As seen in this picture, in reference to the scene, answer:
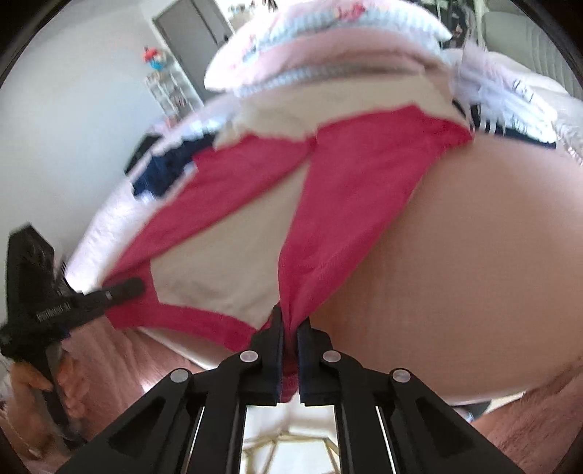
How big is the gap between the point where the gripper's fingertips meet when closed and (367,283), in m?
0.066

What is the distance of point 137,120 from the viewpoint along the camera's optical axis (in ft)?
5.100

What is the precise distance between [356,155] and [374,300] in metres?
0.173

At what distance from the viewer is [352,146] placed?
25.5cm

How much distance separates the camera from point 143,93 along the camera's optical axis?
4.891 feet

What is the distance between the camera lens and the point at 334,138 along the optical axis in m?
0.281

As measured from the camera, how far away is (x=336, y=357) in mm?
76

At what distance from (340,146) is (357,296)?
0.197 metres

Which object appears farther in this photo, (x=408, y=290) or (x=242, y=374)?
(x=408, y=290)

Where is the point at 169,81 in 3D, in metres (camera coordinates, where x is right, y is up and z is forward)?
(-1.357, 1.891, 1.654)

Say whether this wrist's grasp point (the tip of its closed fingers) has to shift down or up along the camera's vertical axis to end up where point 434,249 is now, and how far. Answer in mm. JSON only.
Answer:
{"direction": "up", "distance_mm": 39}

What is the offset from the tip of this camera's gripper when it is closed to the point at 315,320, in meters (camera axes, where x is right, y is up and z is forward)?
(0.016, -0.014, 0.032)

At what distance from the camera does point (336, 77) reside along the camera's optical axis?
596mm

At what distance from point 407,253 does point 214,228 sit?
0.205 m

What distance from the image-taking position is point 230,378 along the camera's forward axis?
0.065 meters

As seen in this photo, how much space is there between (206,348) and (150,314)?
0.075 meters

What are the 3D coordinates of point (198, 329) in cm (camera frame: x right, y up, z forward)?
(-7.8, -6.4, 16.9)

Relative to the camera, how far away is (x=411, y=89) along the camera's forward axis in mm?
374

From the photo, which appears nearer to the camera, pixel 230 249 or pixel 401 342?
pixel 401 342

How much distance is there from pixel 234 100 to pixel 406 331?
112.0 cm

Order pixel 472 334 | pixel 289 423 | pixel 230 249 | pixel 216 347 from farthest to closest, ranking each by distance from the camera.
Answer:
pixel 289 423 → pixel 230 249 → pixel 216 347 → pixel 472 334

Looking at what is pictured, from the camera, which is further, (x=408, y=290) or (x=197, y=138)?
(x=197, y=138)

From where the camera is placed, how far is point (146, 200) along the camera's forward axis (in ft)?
1.593

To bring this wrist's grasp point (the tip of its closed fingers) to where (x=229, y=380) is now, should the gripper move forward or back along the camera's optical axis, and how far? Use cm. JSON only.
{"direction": "back", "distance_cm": 6.5}

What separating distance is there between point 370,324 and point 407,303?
0.100 feet

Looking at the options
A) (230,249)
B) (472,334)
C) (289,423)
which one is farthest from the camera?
(289,423)

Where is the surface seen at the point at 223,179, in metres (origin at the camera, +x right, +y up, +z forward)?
(-0.099, 0.106, 0.304)
